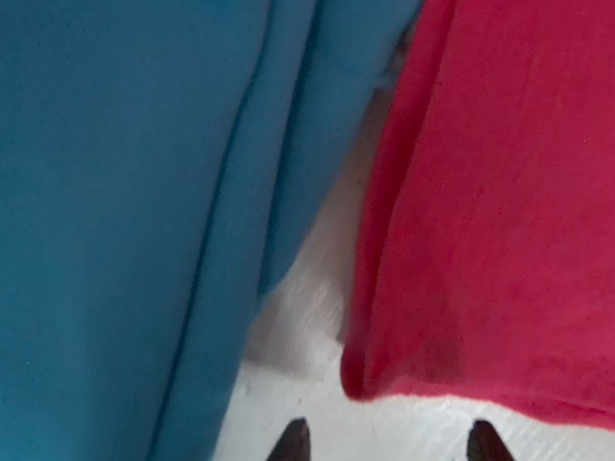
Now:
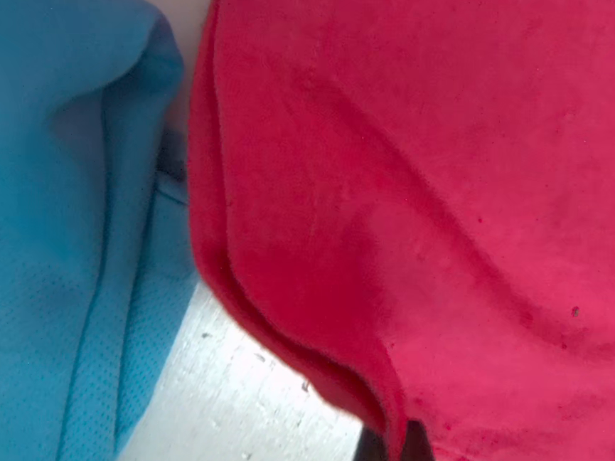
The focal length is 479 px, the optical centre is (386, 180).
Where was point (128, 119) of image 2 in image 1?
out of view
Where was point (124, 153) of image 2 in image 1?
out of view
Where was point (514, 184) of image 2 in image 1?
out of view
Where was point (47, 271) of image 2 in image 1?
[189, 33]
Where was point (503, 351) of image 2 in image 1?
out of view
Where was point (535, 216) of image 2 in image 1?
out of view
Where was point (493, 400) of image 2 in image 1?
out of view
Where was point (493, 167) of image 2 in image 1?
out of view
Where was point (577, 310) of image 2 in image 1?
out of view
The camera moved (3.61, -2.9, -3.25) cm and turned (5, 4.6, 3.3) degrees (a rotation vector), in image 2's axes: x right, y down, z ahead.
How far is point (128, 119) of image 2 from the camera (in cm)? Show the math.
Same point in image 1: out of view, so can't triangulate
Estimated depth ≈ 9.9 cm
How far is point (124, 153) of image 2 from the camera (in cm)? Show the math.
Same point in image 1: out of view, so can't triangulate
Estimated depth ≈ 10.0 cm
